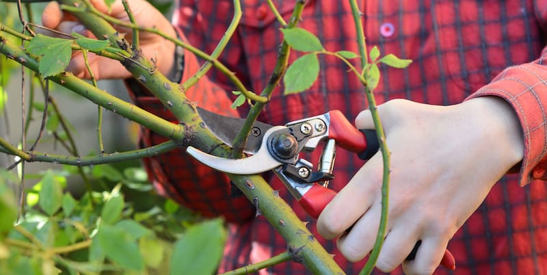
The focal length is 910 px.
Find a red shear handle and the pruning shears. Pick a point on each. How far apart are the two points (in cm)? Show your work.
Red shear handle: at (327, 195), depth ≈ 64.1 cm
Pruning shears: at (287, 154), depth ≈ 63.2 cm
Difference across the image ≈ 4.0 cm
Depth difference = 64.1 - 63.2 = 0.9 cm
Distance = √(difference across the image² + depth difference²) = √(4.0² + 0.9²) = 4.1 cm
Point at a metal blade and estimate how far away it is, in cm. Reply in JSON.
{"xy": [239, 163], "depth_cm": 58.7}
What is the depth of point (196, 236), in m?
0.36
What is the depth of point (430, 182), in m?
0.62
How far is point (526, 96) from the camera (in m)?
0.65
